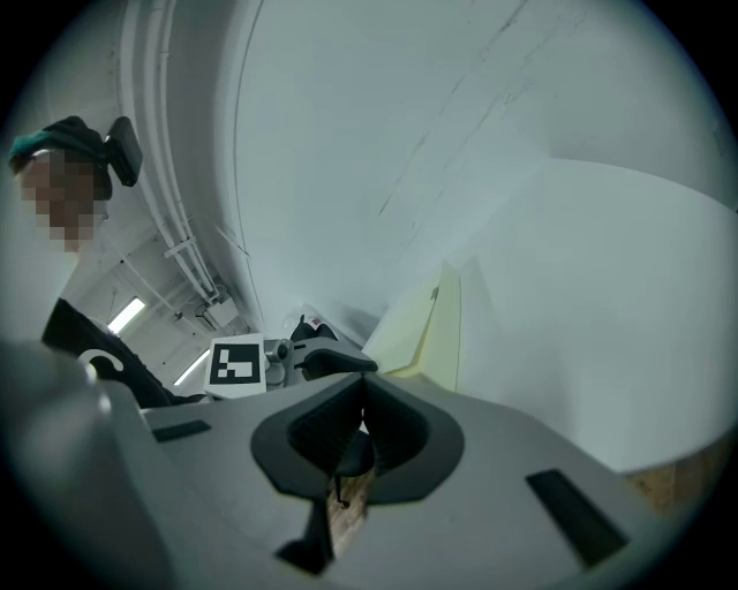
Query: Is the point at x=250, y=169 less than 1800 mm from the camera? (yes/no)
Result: yes
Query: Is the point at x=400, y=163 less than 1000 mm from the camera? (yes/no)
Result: yes
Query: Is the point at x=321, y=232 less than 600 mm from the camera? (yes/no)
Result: no
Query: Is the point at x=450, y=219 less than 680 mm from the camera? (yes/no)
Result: yes
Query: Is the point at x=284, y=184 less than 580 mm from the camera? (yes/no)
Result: no
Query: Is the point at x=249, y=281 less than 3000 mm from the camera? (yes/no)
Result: yes
